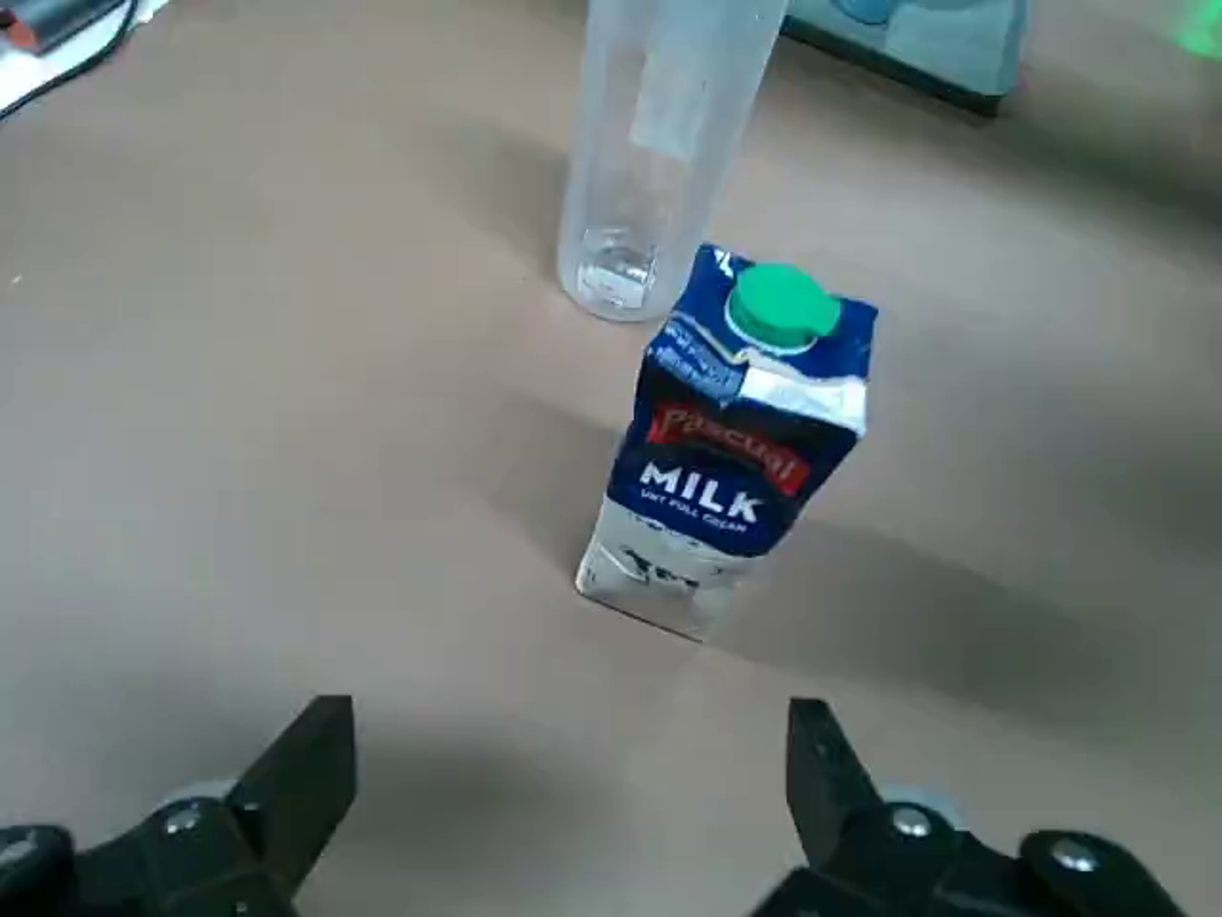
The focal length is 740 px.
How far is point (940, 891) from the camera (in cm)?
8.4
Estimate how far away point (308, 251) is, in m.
0.47
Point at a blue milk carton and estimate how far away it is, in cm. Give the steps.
Position in the image: (749, 411)
Edges: (634, 410), (820, 484)
Size in pixels = sqrt((820 - 634)**2 + (484 - 410)**2) = 200 px
Real size ~ 6.5 cm
Distance from the camera = focal length * real size / size in pixels = 740 * 6.5 / 200 = 24.1 cm
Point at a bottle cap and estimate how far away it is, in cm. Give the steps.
Position in the image: (783, 310)
Edges: (737, 282), (827, 333)
Size in pixels = sqrt((827 - 737)**2 + (333 - 282)**2) = 103 px
Real size ~ 3.3 cm
Distance from the camera = focal length * real size / size in pixels = 740 * 3.3 / 103 = 23.7 cm
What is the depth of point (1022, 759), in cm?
38.2
